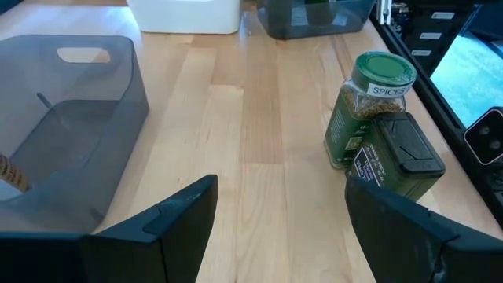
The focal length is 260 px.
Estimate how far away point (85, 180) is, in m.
0.188
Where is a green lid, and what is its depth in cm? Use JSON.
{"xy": [385, 74], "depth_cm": 18.8}
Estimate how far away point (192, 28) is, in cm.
44.2
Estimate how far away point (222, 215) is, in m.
0.230
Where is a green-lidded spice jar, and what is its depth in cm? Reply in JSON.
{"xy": [372, 91], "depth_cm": 18.9}
